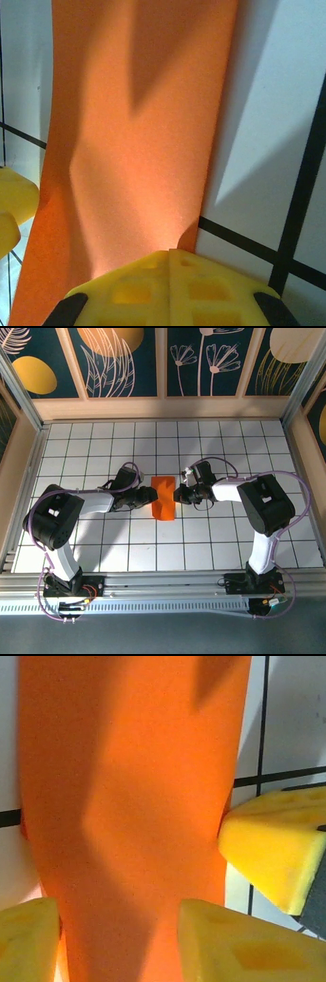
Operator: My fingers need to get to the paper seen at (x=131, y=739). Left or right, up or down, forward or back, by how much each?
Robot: For the jaws to reach the paper seen at (x=131, y=739), they need to travel 5 millimetres right, 32 millimetres up and 39 millimetres forward.
